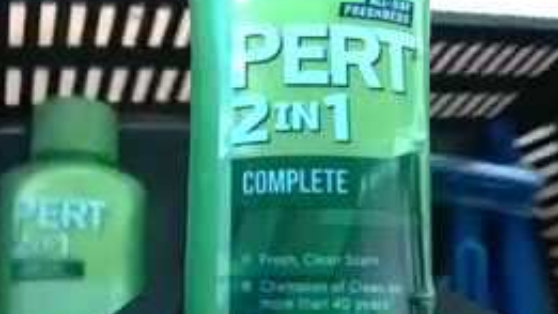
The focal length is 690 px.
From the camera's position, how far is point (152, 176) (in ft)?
0.673

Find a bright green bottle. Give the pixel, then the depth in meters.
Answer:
(321,163), 0.089 meters

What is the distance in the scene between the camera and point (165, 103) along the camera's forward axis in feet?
0.672

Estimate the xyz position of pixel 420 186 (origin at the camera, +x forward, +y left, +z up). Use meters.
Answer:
(0.096, -0.019, -0.004)

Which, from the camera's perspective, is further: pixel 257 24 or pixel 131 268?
pixel 131 268

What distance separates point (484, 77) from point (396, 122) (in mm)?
151

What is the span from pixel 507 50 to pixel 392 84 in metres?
0.142

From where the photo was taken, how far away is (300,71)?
0.307 feet

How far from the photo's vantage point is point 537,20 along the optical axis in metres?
0.218

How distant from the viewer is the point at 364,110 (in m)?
0.093

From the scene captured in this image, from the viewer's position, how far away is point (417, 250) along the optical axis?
9.2cm

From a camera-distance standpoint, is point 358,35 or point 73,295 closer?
point 358,35

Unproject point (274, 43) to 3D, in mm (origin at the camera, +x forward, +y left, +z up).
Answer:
(95, 1, 15)

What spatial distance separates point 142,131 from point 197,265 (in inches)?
4.83

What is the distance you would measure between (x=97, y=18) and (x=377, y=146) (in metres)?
0.101

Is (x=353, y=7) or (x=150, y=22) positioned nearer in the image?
(x=353, y=7)

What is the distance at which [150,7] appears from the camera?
170mm

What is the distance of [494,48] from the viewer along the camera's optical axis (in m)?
0.221
